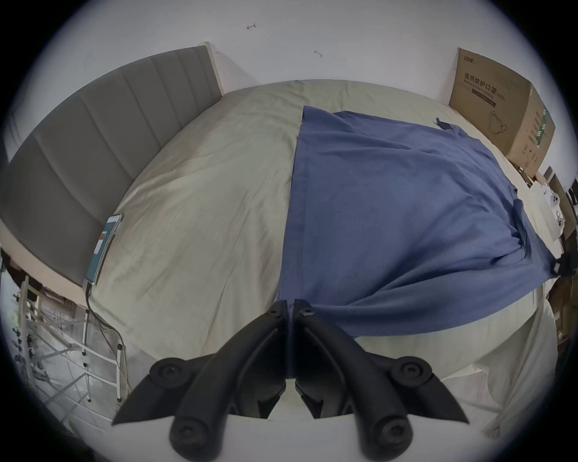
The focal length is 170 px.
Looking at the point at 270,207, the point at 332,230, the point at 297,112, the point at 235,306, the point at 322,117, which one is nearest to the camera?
the point at 235,306

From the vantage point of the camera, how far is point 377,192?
20.1 centimetres

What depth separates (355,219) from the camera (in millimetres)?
183

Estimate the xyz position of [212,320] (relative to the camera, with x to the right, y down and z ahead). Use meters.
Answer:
(-0.073, 0.085, 0.140)

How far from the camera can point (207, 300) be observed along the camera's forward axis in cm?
15.1

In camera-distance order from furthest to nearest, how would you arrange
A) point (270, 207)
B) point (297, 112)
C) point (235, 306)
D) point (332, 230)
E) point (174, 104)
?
point (174, 104) > point (297, 112) > point (270, 207) > point (332, 230) > point (235, 306)

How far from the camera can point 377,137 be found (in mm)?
271

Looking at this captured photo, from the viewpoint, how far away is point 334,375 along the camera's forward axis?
0.05 metres

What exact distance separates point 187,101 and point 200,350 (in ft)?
2.68

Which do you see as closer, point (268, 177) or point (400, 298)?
point (400, 298)

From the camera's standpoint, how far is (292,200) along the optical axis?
8.16 inches

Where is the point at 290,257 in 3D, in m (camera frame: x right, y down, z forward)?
(0.001, 0.025, 0.168)

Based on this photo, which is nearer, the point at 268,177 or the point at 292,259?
the point at 292,259

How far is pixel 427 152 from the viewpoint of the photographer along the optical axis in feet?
0.80

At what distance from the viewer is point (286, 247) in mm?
174

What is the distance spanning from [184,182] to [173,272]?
0.18 metres

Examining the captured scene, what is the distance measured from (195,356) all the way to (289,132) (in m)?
0.39

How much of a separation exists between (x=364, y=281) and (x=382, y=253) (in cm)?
3.7

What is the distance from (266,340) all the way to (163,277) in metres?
0.18

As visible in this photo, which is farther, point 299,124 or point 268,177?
point 299,124

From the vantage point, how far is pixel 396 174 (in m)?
0.21

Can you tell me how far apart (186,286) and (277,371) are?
140mm

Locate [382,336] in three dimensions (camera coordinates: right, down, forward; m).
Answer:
(0.081, 0.091, 0.117)
